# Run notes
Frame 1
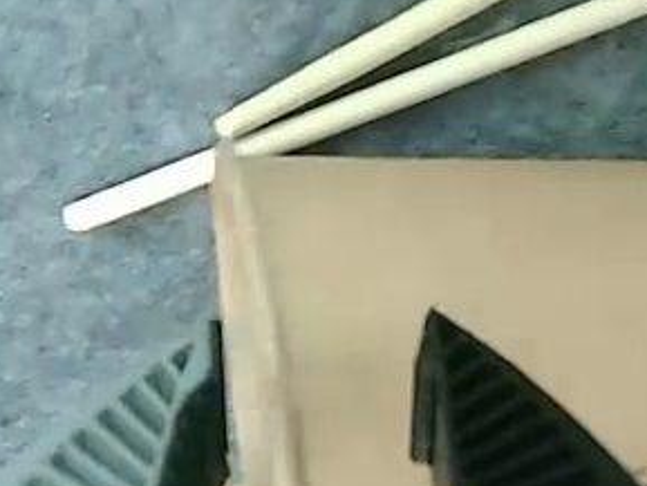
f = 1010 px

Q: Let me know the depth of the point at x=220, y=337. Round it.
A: Roughly 14 cm.
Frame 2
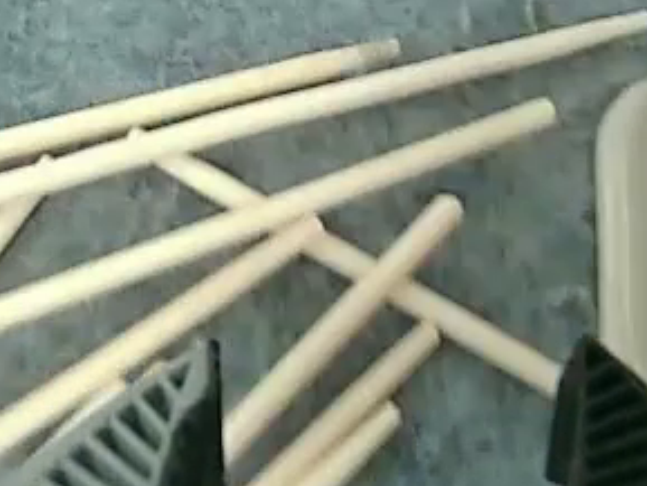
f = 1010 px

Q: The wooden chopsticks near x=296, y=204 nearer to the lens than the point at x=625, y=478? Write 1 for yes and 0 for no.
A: 0
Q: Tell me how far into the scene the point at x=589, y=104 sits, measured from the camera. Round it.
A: 20 cm from the camera.
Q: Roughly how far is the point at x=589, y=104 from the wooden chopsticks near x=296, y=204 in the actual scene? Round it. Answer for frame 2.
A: 6 cm or so.
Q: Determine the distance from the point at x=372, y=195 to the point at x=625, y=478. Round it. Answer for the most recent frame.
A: I get 9 cm.
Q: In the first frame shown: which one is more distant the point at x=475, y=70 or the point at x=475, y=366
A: the point at x=475, y=70
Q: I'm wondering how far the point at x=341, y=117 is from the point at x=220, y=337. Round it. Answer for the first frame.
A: Just about 6 cm.
